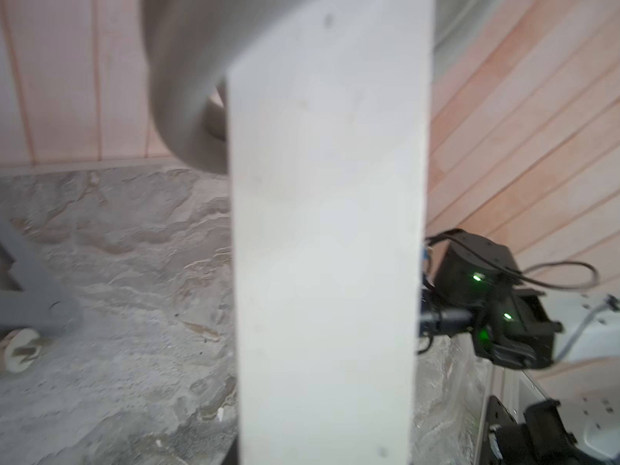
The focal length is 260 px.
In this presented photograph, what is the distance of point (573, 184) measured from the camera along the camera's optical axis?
55.8cm

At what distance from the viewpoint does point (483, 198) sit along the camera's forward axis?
661 millimetres

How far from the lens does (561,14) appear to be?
51.3cm

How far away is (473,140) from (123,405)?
79.8 cm

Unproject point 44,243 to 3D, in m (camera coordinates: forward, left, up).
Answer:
(0.306, 0.308, -0.012)

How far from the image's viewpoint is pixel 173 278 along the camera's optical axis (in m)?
0.357

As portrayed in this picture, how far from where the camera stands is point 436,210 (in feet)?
2.407

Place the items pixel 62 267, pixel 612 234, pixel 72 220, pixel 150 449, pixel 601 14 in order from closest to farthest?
pixel 150 449 → pixel 62 267 → pixel 72 220 → pixel 601 14 → pixel 612 234

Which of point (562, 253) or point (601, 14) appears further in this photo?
point (562, 253)

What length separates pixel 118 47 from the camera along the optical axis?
0.332m

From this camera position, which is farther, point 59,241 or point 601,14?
point 601,14

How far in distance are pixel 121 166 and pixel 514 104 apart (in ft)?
2.605

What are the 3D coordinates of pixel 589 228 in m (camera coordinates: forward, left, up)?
(0.560, -0.610, 0.009)

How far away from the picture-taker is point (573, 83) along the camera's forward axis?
0.525 metres

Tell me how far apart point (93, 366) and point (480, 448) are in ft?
1.985

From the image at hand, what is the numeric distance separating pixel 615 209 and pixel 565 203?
0.078m

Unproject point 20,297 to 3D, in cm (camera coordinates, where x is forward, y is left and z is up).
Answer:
(25.4, 28.0, -5.9)

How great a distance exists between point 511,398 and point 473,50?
75.2 cm

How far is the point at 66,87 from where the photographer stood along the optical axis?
32.1 cm

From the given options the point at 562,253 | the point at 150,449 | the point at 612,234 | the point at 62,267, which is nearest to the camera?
the point at 150,449

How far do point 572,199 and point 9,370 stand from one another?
36.05 inches

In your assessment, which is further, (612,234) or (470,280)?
(612,234)

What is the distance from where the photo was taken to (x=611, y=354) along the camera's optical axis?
277mm
